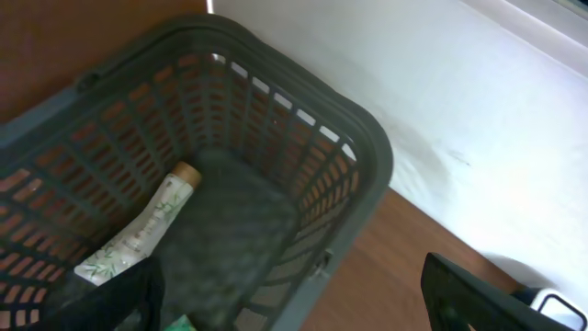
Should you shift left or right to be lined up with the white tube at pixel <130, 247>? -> left
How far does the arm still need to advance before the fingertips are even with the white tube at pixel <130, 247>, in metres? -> 0.253 m
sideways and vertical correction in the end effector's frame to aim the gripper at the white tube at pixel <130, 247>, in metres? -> left: 0.232 m, then down: 0.215 m
